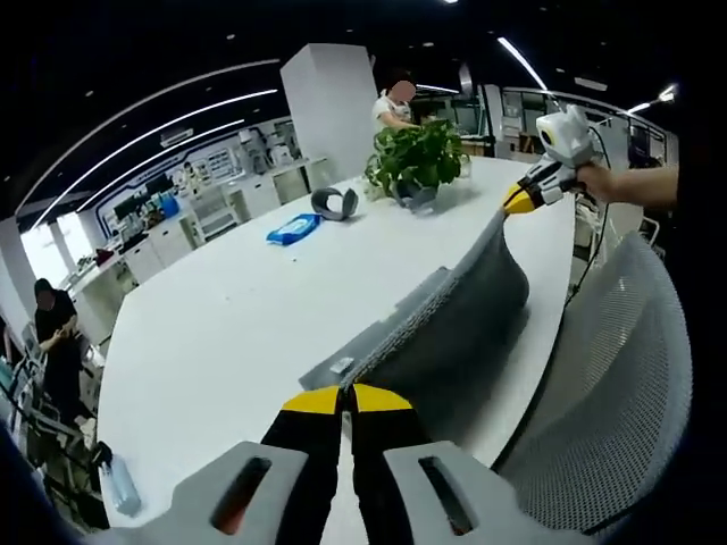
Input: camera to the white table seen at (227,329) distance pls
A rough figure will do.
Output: Roughly 435 mm.
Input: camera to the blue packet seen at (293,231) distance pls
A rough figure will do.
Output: Roughly 736 mm.
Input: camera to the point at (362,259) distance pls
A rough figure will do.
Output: Roughly 559 mm.
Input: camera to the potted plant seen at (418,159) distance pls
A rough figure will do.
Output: Roughly 701 mm.
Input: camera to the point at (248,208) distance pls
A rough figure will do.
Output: Roughly 2547 mm.
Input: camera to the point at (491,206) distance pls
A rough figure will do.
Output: Roughly 694 mm.
